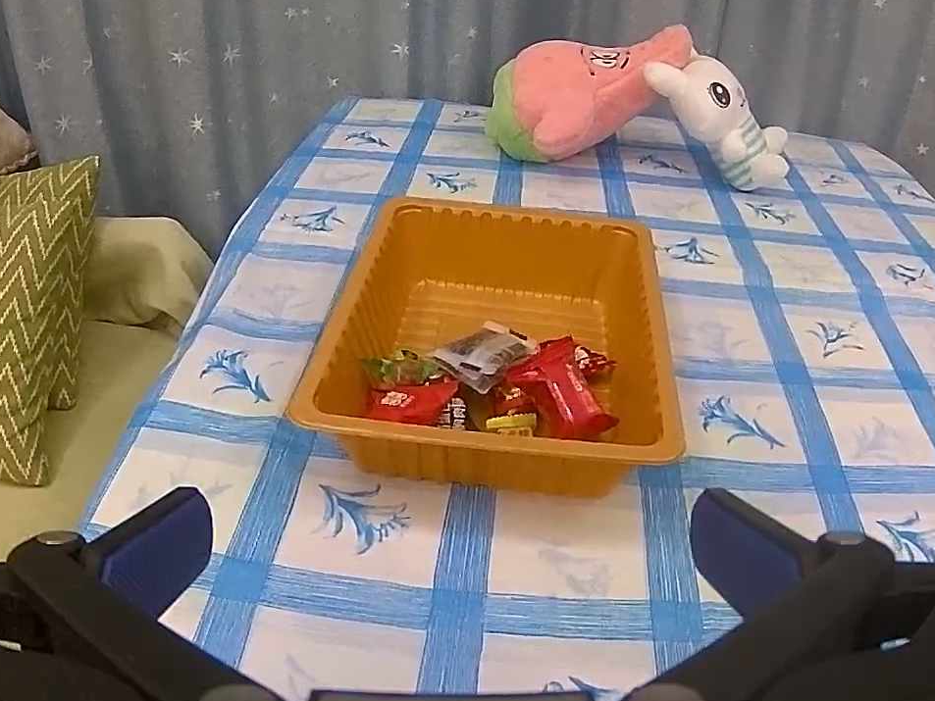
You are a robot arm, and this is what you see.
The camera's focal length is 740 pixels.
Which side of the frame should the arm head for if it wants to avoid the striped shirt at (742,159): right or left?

left

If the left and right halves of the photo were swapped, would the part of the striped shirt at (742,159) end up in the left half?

yes

